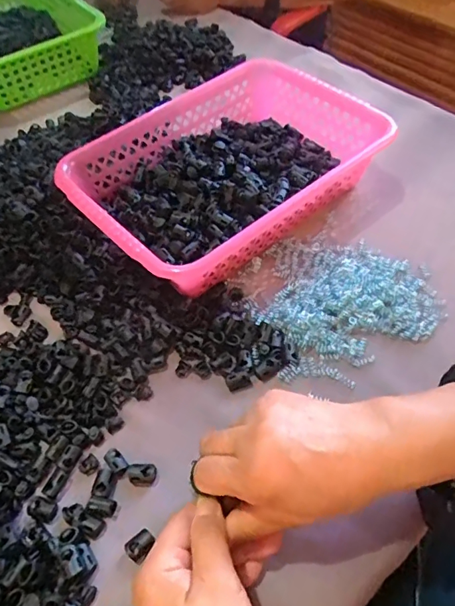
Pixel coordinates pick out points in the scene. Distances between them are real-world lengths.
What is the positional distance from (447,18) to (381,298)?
1296mm

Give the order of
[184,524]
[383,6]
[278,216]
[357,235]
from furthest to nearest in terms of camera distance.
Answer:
[383,6]
[357,235]
[278,216]
[184,524]

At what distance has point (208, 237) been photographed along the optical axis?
1.449 ft

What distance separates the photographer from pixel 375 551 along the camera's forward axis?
0.315m

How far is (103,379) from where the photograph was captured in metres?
0.391

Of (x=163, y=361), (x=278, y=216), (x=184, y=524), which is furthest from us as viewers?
(x=278, y=216)

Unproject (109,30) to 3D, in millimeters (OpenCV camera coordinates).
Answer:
(-203, -470, 805)

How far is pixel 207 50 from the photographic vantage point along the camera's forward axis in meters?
0.726

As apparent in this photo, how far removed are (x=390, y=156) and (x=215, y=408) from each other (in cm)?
38.1

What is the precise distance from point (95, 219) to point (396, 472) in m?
0.321

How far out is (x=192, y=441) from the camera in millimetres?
368

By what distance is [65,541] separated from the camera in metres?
0.316

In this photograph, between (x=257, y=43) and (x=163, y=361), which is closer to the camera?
(x=163, y=361)

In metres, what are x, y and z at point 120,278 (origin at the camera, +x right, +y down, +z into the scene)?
(-0.102, -0.023, 0.446)

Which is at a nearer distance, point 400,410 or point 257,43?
point 400,410

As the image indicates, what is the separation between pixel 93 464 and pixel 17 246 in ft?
0.785

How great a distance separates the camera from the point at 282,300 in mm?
438

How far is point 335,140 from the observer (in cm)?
55.2

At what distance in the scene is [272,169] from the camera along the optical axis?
509 mm

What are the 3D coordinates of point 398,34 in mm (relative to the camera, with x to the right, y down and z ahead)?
(539, -847, 1474)

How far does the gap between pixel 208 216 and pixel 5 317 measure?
219mm

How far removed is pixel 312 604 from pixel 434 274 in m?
0.308

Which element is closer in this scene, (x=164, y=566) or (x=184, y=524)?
(x=164, y=566)
